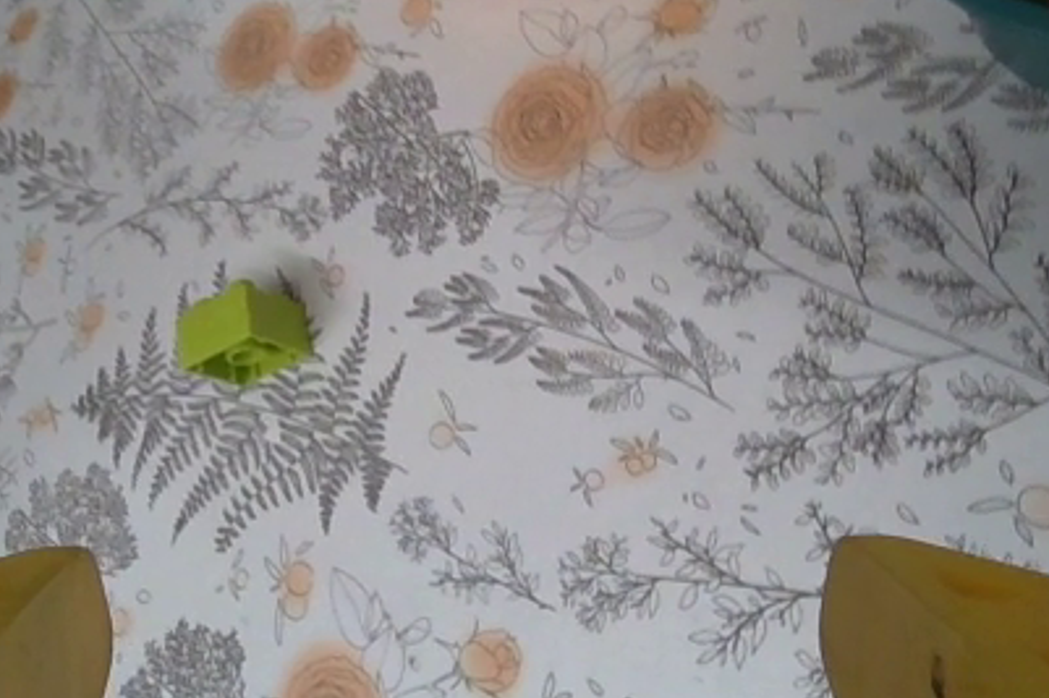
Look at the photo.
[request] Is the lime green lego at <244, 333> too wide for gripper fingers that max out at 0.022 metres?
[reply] Yes.
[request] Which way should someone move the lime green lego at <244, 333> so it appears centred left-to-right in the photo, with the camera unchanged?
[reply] right
